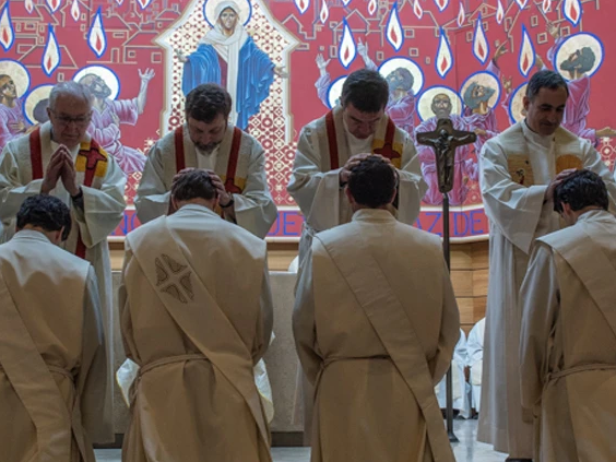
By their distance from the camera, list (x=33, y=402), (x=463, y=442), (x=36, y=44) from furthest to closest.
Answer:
(x=36, y=44) → (x=463, y=442) → (x=33, y=402)

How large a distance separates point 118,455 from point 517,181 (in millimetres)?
2854

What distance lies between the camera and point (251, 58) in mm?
10519

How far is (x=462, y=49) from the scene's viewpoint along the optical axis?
10.5 meters

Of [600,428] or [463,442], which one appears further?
[463,442]

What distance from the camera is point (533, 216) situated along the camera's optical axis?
508cm

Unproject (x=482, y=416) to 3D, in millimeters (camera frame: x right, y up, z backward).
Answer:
(979, -1043, -5121)

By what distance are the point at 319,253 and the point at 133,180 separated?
659cm

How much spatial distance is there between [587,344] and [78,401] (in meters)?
2.24

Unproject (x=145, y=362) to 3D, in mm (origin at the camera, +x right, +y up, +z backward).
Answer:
(-694, -560, -3897)

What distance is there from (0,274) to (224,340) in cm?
101

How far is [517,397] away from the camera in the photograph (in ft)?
16.3

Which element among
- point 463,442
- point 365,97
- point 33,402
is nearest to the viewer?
point 33,402

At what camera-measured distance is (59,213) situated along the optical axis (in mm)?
4151

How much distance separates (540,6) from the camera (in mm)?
9766

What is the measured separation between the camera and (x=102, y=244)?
5391 mm

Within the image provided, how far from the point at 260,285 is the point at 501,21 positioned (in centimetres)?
706

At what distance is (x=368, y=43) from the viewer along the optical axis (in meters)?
10.6

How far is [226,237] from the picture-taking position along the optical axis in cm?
398

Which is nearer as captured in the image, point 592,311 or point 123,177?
point 592,311

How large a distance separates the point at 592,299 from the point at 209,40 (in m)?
7.44

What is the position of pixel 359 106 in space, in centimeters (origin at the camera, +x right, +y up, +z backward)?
(28, 67, -496)

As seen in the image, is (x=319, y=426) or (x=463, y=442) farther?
(x=463, y=442)
